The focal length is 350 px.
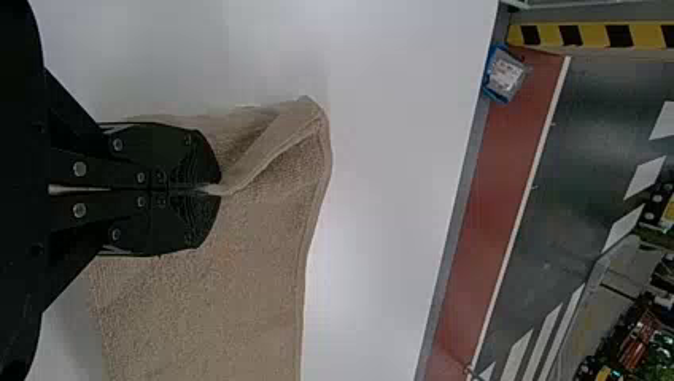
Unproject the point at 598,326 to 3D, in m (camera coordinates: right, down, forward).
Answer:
(5.052, 2.658, 6.586)

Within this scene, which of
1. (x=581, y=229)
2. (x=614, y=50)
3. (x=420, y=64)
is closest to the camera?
(x=420, y=64)

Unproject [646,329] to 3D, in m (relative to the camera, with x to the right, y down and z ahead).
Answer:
(6.616, 3.011, 7.310)

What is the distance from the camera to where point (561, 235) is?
368.8 centimetres

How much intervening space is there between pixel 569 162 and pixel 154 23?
3706mm

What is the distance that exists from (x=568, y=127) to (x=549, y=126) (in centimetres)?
41.5

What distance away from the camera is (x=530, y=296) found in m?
3.656

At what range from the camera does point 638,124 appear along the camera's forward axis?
4249 mm

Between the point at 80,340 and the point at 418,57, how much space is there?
0.353 metres

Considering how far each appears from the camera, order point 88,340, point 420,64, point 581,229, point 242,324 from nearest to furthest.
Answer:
point 88,340
point 242,324
point 420,64
point 581,229

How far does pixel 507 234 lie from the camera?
276.4 centimetres

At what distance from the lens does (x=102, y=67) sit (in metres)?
0.186

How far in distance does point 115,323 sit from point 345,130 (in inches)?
8.91

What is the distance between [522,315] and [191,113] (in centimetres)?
427.8

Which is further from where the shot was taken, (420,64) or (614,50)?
(614,50)

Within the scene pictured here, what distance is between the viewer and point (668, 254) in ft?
23.021

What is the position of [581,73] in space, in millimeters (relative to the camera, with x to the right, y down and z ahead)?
(1907, -904, 2666)

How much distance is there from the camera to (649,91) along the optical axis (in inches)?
159.68

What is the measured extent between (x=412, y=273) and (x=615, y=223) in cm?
640.8

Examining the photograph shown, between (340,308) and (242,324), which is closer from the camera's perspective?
(242,324)

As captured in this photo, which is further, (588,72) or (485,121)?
(588,72)

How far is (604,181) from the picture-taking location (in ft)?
13.525

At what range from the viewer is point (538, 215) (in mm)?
3040
